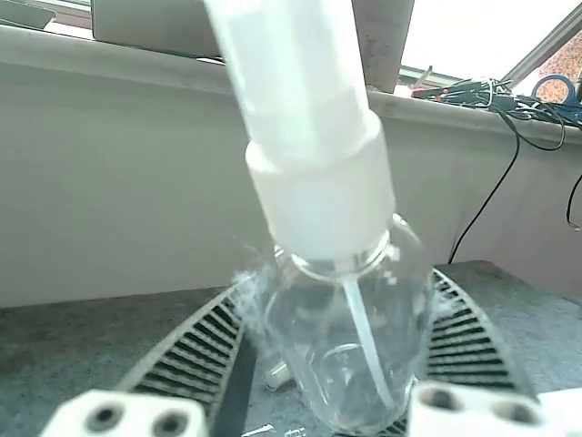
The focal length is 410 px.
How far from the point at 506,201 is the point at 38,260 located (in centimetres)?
76.4

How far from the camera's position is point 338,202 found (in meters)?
0.086

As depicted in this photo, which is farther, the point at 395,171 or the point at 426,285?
the point at 395,171

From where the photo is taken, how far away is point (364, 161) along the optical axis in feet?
0.274

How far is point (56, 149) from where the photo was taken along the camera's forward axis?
399 mm

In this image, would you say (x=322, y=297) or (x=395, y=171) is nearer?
(x=322, y=297)

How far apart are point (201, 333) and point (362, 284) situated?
4.2cm

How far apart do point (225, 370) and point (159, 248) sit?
413 millimetres

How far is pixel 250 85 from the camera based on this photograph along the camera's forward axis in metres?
0.078

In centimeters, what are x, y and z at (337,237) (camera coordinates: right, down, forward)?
(1.1, 0.4, 9.1)

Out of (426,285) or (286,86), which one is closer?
(286,86)

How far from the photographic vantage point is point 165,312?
45.9 centimetres

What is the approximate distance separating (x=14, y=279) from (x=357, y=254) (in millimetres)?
443

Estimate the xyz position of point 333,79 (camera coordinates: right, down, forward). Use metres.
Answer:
(0.008, -0.025, 0.075)

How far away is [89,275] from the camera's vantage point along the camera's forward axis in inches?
17.91

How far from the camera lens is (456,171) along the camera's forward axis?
690 mm

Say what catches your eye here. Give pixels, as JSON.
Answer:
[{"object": "clear bottle", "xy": [350, 365]}]

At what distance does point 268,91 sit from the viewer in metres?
0.076
